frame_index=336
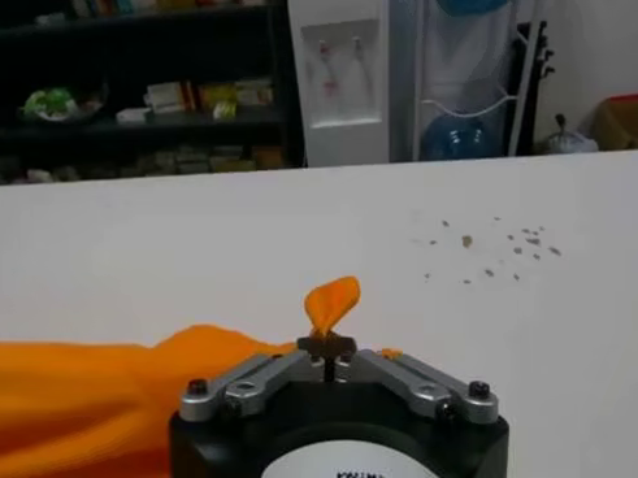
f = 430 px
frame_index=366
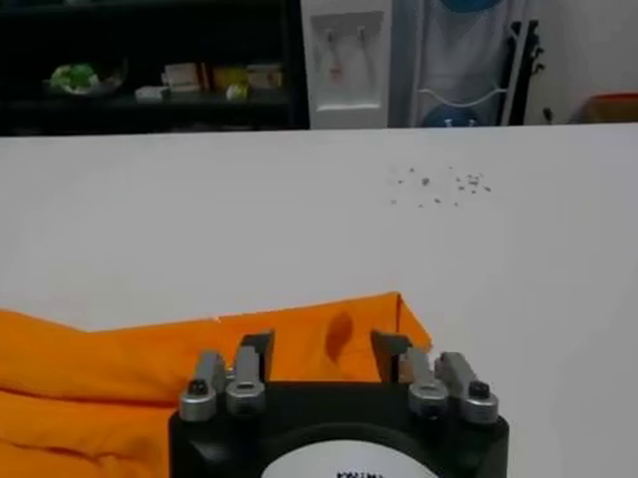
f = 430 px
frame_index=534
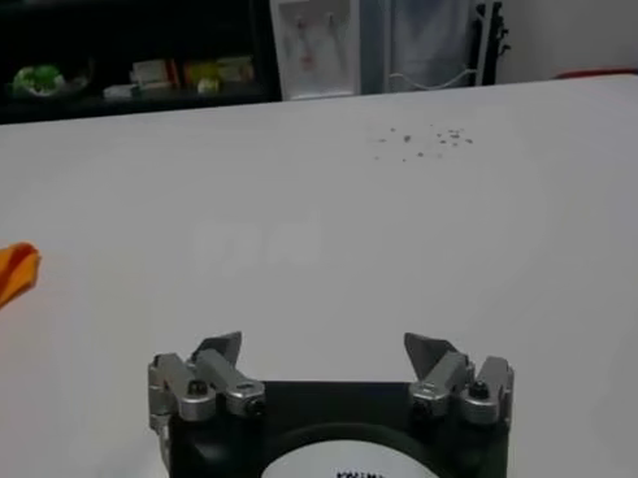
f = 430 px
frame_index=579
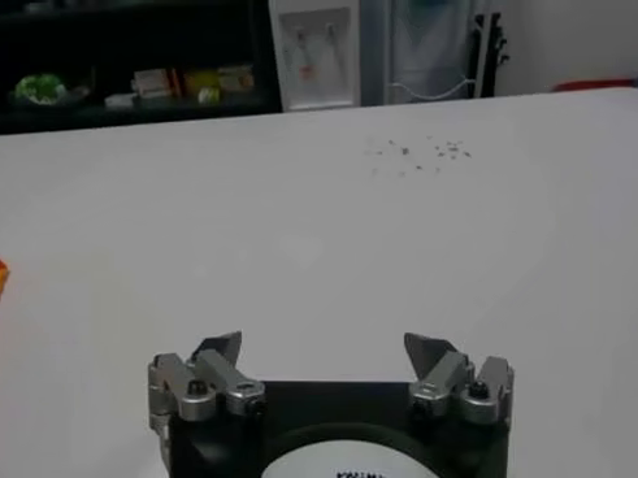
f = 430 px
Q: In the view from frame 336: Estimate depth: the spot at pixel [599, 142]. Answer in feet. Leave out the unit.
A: 5
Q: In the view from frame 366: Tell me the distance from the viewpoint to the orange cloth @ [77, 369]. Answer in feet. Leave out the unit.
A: 1
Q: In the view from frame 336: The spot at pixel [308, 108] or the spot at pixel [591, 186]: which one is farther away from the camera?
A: spot at pixel [308, 108]
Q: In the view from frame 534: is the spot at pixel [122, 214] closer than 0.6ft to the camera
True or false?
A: False.
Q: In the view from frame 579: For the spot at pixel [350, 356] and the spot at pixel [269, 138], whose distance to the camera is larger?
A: spot at pixel [269, 138]
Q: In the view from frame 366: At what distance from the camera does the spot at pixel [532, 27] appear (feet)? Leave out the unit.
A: 5
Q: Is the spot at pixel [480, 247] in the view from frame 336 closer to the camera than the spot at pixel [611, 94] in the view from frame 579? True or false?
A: True.
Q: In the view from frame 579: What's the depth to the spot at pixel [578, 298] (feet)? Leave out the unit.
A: 1
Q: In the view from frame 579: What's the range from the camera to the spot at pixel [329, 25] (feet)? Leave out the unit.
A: 5
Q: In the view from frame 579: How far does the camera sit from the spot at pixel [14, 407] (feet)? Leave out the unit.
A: 1
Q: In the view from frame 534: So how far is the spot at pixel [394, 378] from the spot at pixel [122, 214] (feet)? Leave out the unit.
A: 1
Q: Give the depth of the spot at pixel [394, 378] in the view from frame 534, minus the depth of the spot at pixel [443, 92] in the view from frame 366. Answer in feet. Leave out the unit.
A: -5
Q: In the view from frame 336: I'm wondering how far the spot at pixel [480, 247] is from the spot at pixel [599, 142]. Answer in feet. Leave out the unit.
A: 5
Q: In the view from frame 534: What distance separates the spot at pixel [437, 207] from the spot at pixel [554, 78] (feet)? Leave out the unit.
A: 6
